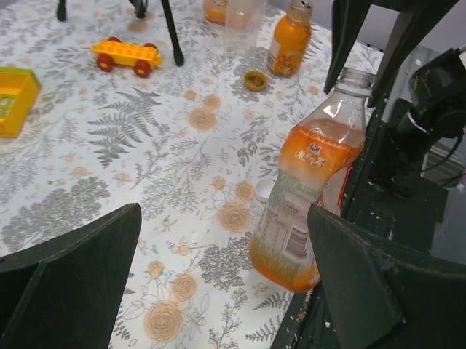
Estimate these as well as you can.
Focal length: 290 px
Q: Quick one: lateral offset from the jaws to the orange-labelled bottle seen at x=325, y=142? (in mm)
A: About 72mm right.
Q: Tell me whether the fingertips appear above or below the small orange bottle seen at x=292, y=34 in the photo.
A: In the photo, the fingertips are below the small orange bottle seen at x=292, y=34.
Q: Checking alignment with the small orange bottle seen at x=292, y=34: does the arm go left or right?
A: right
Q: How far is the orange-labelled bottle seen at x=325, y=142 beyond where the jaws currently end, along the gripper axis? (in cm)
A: Around 6.9cm forward.
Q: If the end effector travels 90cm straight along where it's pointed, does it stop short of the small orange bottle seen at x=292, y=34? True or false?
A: False.
